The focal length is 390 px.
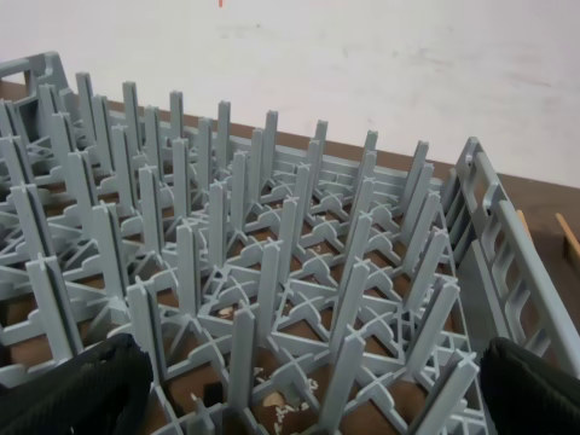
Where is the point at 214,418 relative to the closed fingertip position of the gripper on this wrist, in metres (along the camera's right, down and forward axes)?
(-0.047, 0.079, 0.126)

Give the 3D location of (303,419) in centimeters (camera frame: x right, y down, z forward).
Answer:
(0.9, 12.2, 23.5)

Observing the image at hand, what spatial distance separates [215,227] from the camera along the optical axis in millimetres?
296

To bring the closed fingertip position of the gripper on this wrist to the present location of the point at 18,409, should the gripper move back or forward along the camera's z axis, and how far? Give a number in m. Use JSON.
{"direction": "back", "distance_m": 0.033}

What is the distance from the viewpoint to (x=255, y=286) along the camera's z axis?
30.1 cm

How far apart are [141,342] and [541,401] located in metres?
0.19

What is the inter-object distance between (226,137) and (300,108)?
0.18 meters

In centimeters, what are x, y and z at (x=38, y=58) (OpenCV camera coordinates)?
(-27.3, -17.3, 43.8)

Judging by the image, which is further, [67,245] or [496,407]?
[67,245]

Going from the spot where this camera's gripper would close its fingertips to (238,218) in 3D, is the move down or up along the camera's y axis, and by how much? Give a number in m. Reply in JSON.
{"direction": "up", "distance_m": 0.033}

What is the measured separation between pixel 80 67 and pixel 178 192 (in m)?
0.40

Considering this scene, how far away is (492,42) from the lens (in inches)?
19.36

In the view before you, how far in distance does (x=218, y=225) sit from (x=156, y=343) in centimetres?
10.3

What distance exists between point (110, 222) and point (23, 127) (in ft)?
0.90

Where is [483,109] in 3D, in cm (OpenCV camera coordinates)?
(27.4, -15.3, 53.6)

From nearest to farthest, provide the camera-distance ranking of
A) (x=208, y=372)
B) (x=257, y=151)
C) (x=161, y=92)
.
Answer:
(x=208, y=372), (x=257, y=151), (x=161, y=92)

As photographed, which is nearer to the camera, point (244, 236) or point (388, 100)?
point (244, 236)

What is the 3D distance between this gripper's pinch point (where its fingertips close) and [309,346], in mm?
181

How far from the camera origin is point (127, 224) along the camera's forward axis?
0.34 meters

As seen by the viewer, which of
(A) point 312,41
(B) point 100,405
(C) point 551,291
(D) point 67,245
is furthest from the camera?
(A) point 312,41

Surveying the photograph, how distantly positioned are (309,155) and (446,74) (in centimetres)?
25.6

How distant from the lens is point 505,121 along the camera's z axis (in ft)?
1.77

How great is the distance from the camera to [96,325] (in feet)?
0.85

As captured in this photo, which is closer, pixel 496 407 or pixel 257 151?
pixel 496 407

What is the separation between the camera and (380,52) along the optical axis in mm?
522

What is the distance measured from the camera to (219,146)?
1.467 ft

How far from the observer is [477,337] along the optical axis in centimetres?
27.2
